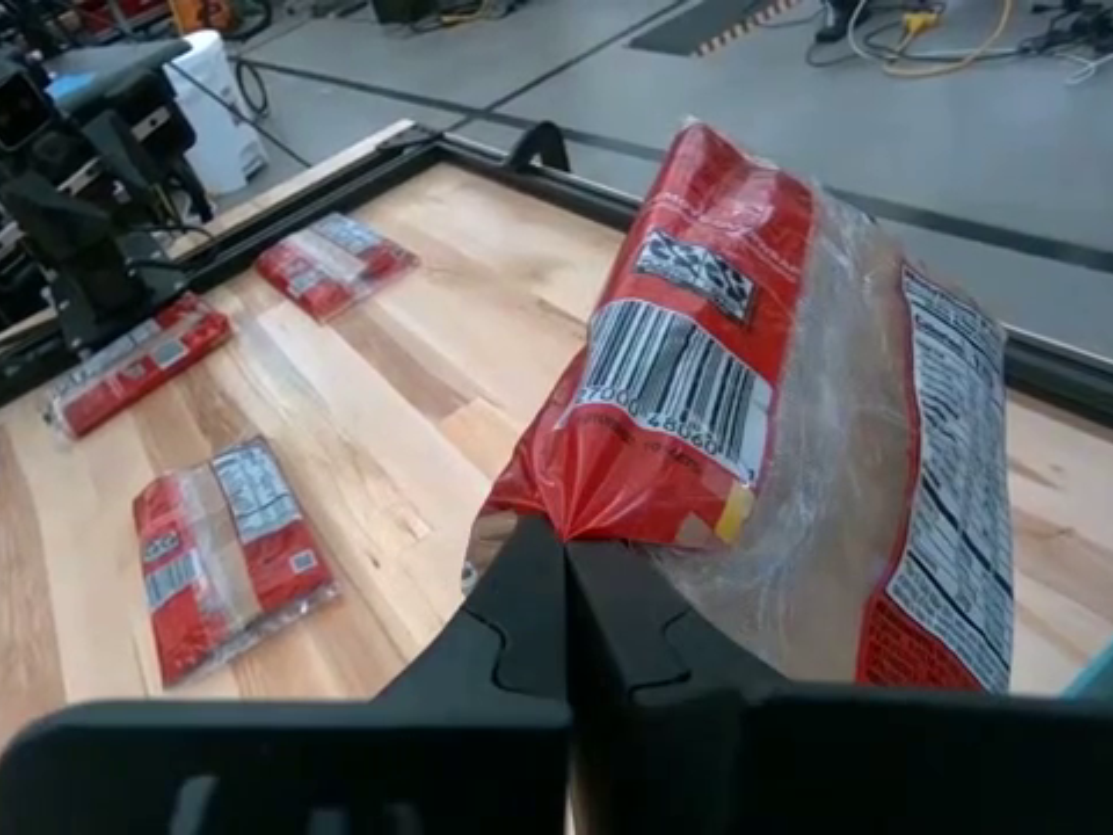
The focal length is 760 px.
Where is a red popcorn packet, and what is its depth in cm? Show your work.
Pixel: (186, 332)
Edges: (48, 422), (216, 311)
Apparent size = sqrt((216 - 48)^2 + (422 - 311)^2) = 201 px
Actual size: about 17.0 cm
Distance = focal length * actual size / apparent size = 760 * 17.0 / 201 = 64.3 cm
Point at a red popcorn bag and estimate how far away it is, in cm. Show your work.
Pixel: (237, 576)
Edges: (146, 589), (306, 522)
Apparent size = sqrt((306 - 146)^2 + (589 - 522)^2) = 173 px
Actual size: about 10.3 cm
Distance = focal length * actual size / apparent size = 760 * 10.3 / 173 = 45.2 cm
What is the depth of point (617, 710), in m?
0.068
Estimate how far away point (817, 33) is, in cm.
287.8
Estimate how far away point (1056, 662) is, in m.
0.279
